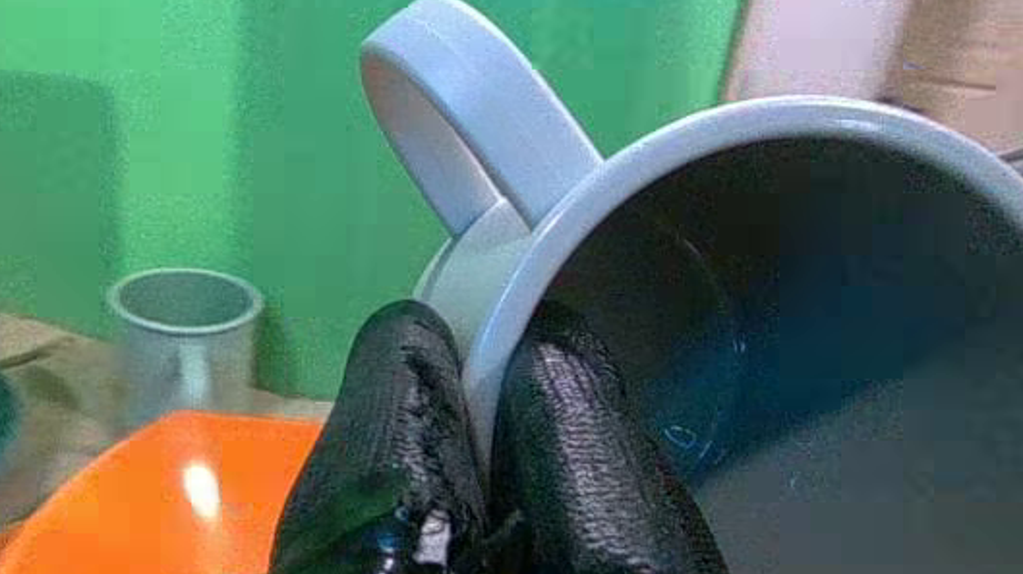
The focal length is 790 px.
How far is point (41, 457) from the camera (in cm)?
40.2
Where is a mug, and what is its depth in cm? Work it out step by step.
Position in the image: (169, 354)
Edge pixels: (121, 351), (253, 335)
Apparent size = sqrt((253 - 121)^2 + (351 - 335)^2) = 133 px
True size ≈ 7.0 cm
Depth = focal length * true size / apparent size = 790 * 7.0 / 133 = 41.6 cm
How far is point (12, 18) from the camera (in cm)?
48.9
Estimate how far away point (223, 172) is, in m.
0.46
